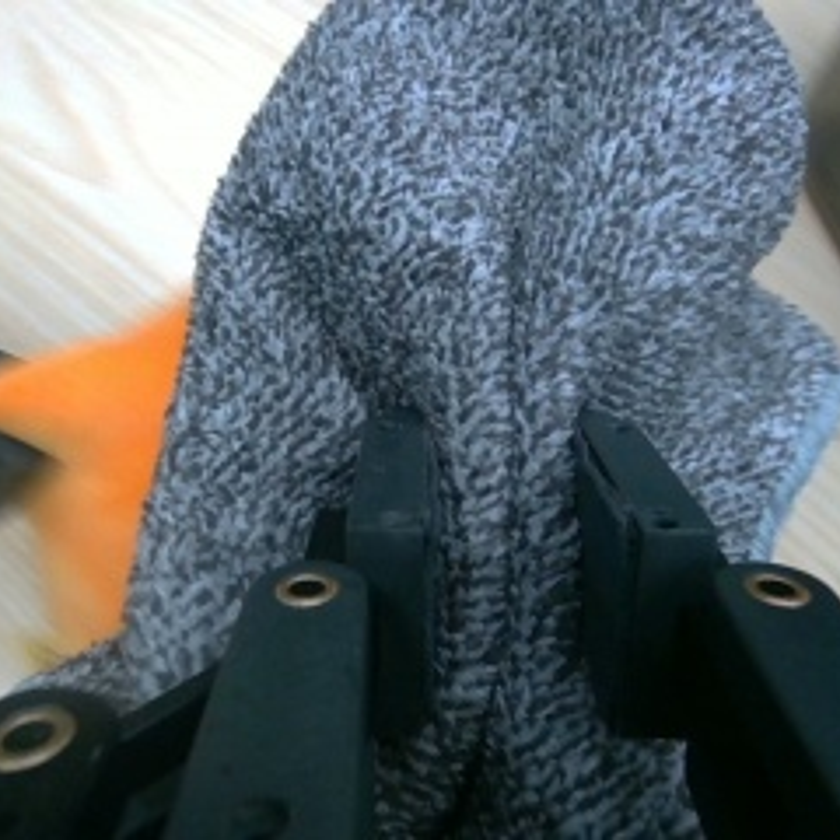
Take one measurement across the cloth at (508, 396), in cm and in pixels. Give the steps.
Physical size ≈ 9.1 cm
Edge pixels: (197, 279), (793, 503)
Apparent size = √((793 − 197)² + (503 − 279)²) = 637 px
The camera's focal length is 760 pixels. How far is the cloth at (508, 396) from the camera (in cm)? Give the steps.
Depth = focal length × physical size ÷ apparent size = 760 × 9.1 ÷ 637 = 10.9 cm
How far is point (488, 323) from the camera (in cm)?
9.2
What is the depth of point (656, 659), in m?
0.076
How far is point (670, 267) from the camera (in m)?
0.105
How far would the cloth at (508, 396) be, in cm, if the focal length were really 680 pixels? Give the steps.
Depth = focal length × physical size ÷ apparent size = 680 × 9.1 ÷ 637 = 9.7 cm
